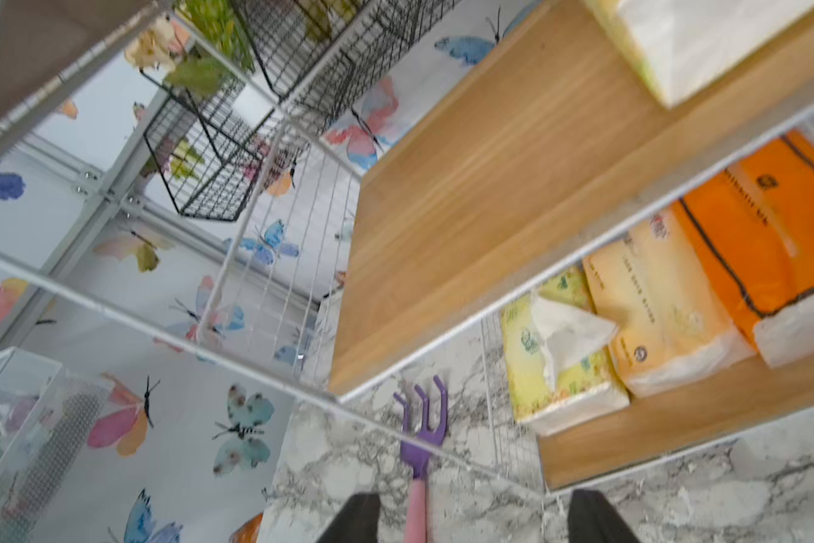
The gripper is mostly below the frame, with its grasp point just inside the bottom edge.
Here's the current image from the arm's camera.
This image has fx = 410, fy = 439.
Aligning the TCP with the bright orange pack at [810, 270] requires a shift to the right.
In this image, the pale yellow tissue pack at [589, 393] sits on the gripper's right.
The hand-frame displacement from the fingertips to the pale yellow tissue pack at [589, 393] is 99mm to the right, 132mm down and 198mm forward.
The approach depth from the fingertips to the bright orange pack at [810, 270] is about 164mm.
